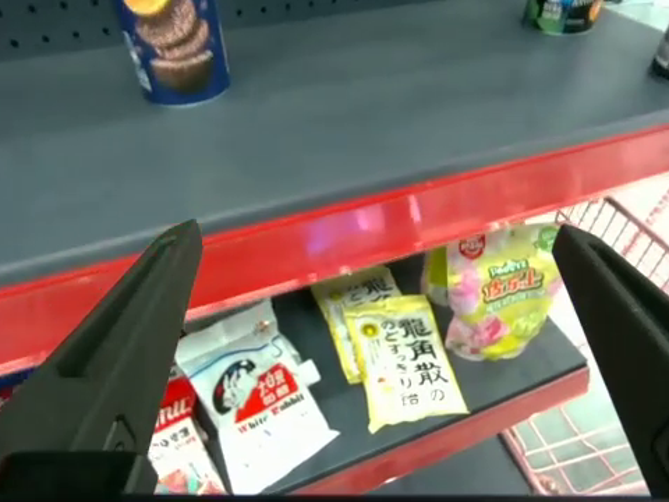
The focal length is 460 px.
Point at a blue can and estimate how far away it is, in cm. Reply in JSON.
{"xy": [174, 50], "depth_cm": 30.9}
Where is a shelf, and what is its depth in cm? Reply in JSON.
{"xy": [361, 140], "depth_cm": 29.5}
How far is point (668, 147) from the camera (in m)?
0.326
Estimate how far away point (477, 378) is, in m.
0.642
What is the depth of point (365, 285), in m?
0.735
